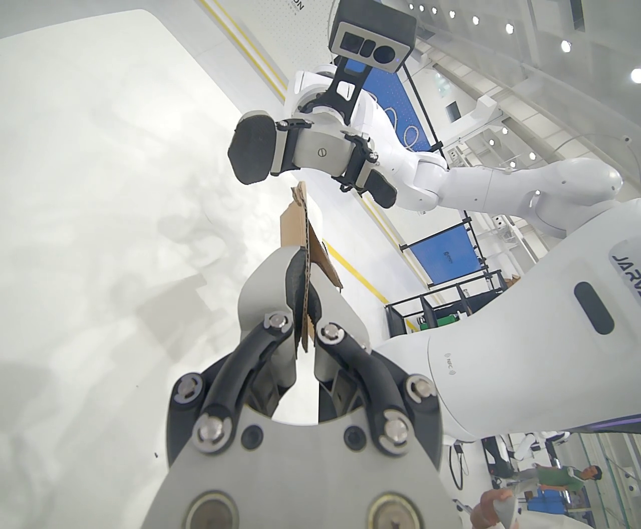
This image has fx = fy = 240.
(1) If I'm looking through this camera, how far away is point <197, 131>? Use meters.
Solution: about 0.41 m
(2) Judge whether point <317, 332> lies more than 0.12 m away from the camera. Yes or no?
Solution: no
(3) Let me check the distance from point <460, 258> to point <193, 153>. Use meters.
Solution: about 4.47 m
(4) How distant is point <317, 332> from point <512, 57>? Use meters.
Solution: about 6.56 m
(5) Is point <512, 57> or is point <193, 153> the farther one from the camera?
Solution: point <512, 57>
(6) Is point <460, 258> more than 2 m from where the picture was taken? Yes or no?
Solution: yes
